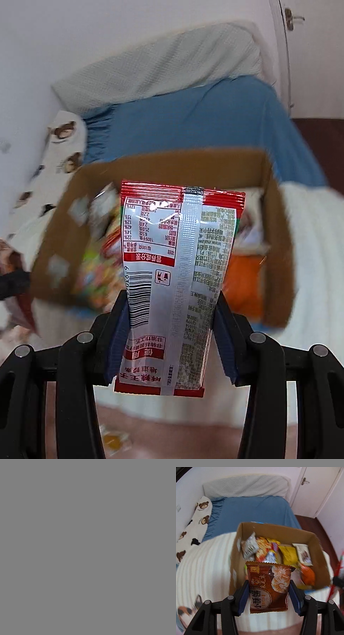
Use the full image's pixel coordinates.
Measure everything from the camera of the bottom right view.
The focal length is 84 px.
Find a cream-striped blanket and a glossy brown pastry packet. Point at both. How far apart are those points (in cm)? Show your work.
Cream-striped blanket: pixel (204, 562), depth ≈ 27.4 cm
Glossy brown pastry packet: pixel (268, 588), depth ≈ 9.7 cm
Difference across the image ≈ 27.5 cm
Depth difference = 27.4 - 9.7 = 17.7 cm
Straight-line distance = √(difference across the image² + depth difference²) = √(27.5² + 17.7²) = 32.7 cm
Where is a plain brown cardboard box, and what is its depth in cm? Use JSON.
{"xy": [319, 551], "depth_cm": 31.7}
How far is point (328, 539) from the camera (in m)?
1.630
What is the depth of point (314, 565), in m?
0.342
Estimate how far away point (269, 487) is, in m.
1.058
